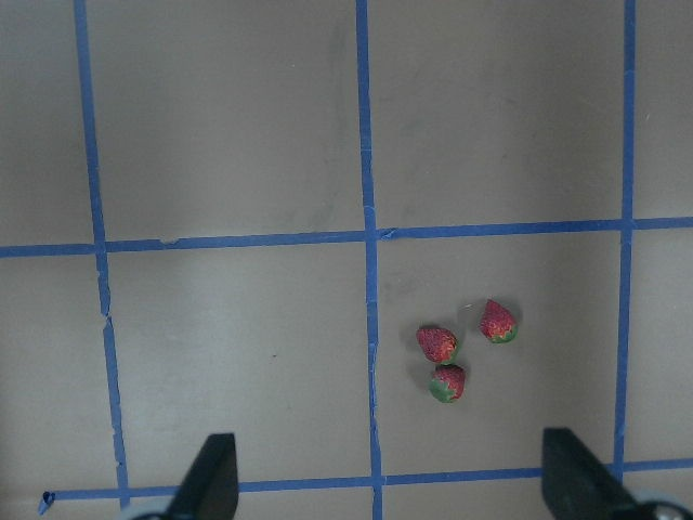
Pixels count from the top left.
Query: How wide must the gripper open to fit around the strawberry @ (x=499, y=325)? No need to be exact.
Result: 3 cm.
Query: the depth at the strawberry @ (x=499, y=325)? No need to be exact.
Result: 44 cm.
